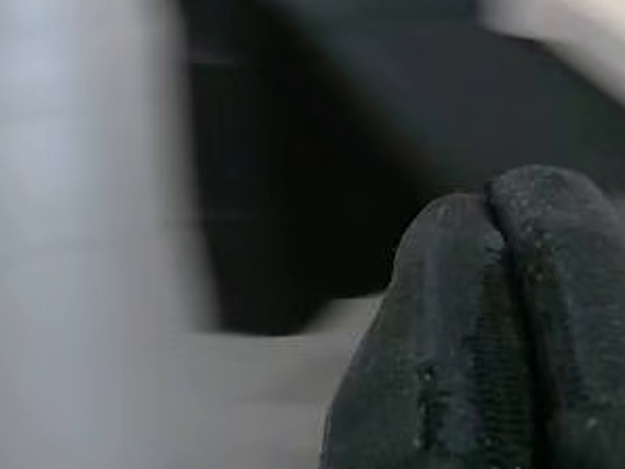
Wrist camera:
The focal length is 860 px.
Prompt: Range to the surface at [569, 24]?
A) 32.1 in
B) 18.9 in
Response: B) 18.9 in

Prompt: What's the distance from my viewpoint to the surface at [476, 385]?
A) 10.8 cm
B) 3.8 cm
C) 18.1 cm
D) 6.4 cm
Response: D) 6.4 cm

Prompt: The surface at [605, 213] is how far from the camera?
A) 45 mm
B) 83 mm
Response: B) 83 mm

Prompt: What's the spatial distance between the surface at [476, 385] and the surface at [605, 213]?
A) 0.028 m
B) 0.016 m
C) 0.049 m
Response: A) 0.028 m

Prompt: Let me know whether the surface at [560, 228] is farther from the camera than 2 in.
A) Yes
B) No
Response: A) Yes

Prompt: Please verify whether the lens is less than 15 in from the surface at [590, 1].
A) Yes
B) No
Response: B) No

